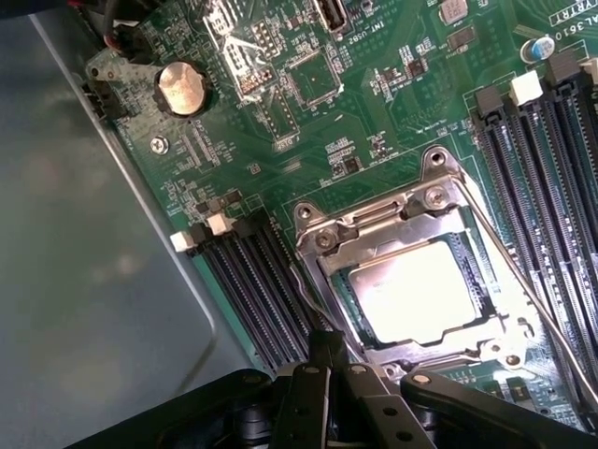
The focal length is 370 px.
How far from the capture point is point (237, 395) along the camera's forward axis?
0.094 m

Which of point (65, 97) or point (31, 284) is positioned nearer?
point (31, 284)

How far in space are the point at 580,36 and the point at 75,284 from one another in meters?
0.183

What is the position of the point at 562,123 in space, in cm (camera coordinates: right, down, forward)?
(8.7, -3.5, 11.9)

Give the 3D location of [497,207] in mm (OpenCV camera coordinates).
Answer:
(74, -8, 136)

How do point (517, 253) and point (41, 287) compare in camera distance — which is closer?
point (41, 287)

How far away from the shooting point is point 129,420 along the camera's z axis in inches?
3.17

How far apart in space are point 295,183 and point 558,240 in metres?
0.101

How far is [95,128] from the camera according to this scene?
15.6cm

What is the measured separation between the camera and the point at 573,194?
0.126 meters

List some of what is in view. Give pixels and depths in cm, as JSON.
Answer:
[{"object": "cpu", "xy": [420, 294], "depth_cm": 14.9}, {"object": "green motherboard", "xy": [281, 178], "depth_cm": 15.4}, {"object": "coin battery", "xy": [180, 88], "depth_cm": 14.5}]

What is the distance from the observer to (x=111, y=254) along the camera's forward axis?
0.465ft

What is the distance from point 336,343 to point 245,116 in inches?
3.73

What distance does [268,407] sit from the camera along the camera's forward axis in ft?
0.325

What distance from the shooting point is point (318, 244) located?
0.153m

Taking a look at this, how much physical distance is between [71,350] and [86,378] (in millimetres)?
10

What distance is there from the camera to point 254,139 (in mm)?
150
